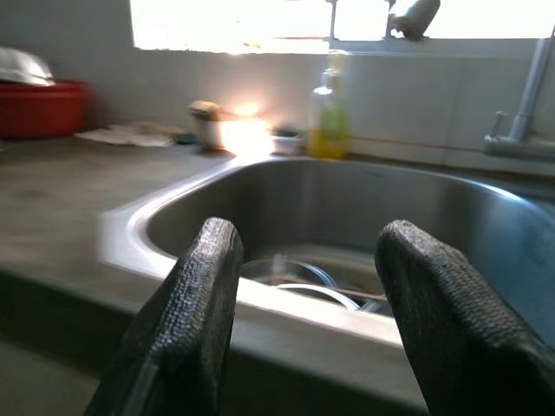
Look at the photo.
Question: Give the depth of the surface at (240,15) relative to the camera.
Answer: 81.5 centimeters

Question: Depth of the surface at (400,22) from the viewer?
Answer: 41.2 centimeters

Question: closer to camera: the surface at (73,244) or the surface at (62,357)?
Answer: The surface at (62,357)

Question: distance camera the surface at (264,123)
Answer: 76.2 centimeters

Question: Compute the norm of the vector from the surface at (264,123) to the surface at (333,67).
Answer: 19.9 centimeters

Question: Compute the depth of the surface at (246,143) in camera coordinates.
Answer: 69.3 centimeters

Question: Is the separation between the surface at (333,67) and the camera under 100 centimeters? Yes or no?
Answer: Yes

